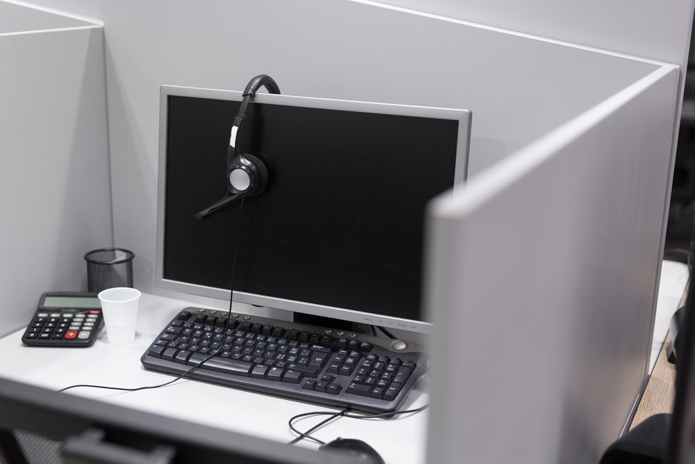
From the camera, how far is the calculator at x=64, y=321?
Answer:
71.7 in or so.
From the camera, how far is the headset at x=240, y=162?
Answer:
66.7 in or so.
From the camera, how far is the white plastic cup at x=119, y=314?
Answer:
69.9 in or so.
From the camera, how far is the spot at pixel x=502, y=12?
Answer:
66.2 in or so.
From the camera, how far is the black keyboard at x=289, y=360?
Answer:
66.0 in or so.
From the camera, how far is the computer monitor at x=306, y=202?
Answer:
67.5 in or so.
